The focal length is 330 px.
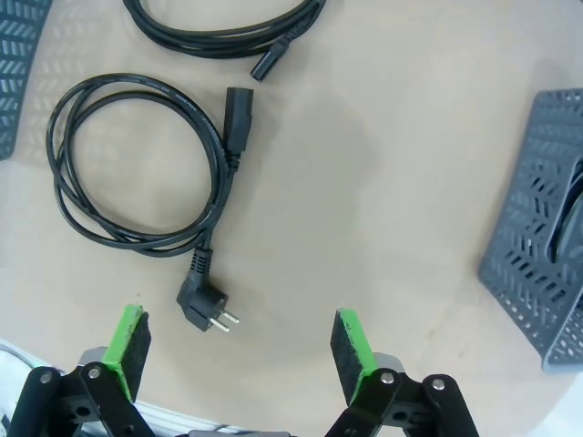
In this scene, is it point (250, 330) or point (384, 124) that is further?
point (250, 330)

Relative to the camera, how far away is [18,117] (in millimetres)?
221

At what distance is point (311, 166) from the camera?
0.817ft

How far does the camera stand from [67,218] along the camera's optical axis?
0.237 m

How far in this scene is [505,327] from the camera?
0.310 metres

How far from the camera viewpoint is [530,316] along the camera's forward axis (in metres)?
0.196

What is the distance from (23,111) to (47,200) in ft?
0.296

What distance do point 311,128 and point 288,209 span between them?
65mm

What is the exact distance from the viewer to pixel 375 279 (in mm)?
282

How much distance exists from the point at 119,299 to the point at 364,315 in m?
0.232

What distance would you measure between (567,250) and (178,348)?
0.347 meters

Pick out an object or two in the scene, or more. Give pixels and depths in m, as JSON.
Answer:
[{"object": "table", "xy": [383, 164], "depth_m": 0.249}]

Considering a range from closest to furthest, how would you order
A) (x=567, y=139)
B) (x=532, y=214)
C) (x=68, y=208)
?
(x=567, y=139), (x=532, y=214), (x=68, y=208)

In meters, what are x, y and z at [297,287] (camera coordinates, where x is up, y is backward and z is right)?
(-0.052, -0.282, 0.005)

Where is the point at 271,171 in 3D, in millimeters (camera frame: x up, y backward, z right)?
(42, -249, -15)

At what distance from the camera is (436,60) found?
0.730 feet

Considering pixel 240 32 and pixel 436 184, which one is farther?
pixel 436 184

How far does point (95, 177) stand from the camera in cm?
24.5
